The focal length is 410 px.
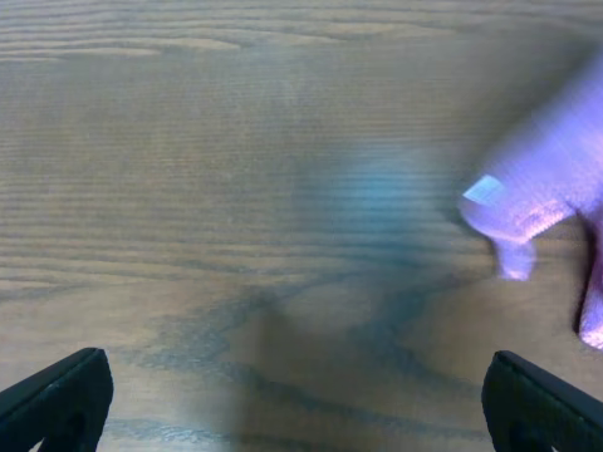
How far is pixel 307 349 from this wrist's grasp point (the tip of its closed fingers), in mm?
108

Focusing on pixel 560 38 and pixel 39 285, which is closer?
pixel 39 285

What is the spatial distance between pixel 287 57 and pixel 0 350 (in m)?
0.250

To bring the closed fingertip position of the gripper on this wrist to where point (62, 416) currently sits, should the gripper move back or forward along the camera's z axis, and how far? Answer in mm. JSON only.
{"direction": "back", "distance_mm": 19}

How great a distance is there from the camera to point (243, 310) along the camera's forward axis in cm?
20.9

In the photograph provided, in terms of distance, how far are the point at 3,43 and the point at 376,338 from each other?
352 millimetres

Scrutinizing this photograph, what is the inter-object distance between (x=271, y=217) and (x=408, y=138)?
9.9cm

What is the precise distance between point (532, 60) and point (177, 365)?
297 mm

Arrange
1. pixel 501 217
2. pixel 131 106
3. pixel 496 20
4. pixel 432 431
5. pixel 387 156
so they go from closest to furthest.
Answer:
pixel 432 431 → pixel 501 217 → pixel 387 156 → pixel 131 106 → pixel 496 20

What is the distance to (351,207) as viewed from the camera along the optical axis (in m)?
0.234

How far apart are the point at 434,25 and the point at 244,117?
0.521 ft

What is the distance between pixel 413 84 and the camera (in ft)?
0.903

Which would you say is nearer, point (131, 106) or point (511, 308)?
point (511, 308)

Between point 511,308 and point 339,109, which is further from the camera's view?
point 339,109

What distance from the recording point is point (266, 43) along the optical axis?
29.9 centimetres

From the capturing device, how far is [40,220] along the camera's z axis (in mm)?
237

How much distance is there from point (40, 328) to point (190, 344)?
81 millimetres

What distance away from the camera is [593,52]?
283mm

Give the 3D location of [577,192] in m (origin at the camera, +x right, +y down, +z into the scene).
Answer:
(0.153, -0.018, 0.227)

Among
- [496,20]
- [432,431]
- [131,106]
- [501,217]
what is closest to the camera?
[432,431]

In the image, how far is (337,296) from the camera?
0.211 m

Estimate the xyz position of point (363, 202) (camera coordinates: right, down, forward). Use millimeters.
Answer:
(36, -13, 235)

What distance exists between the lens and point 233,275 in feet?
0.715

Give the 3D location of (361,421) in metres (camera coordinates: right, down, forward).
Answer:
(0.027, 0.088, 0.184)

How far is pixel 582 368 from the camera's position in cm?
19.1

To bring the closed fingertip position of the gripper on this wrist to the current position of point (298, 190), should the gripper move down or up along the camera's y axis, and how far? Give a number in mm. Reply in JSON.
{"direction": "up", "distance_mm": 55}

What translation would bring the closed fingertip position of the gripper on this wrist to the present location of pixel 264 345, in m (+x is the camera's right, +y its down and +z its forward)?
(-0.015, 0.025, 0.106)
